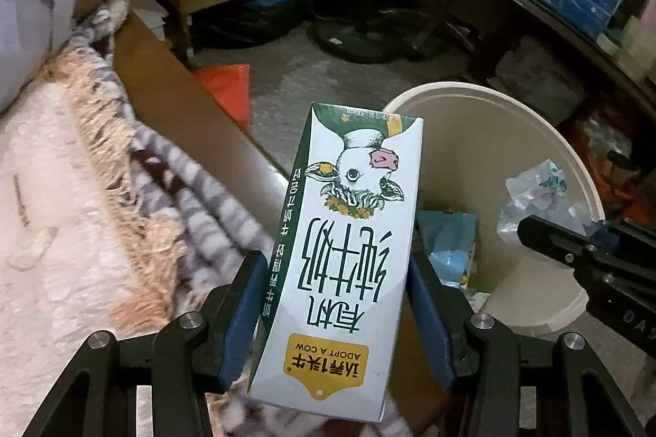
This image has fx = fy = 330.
<question>To stretch a string straight from the camera to one object, which needs the longer string, the wrapper at [536, 196] or the wooden bed rail at [193, 111]?</question>
<answer>The wooden bed rail</answer>
<question>If a finger tracing straight across the picture must touch the wooden bed rail at [193, 111] before the wrapper at [536, 196], does it start from the right or left?</question>
<answer>Left</answer>
<question>Switching sharp focus from the wooden bed rail at [193, 111] to the wrapper at [536, 196], should the focus distance move nearer or farther?</question>
<answer>Nearer</answer>
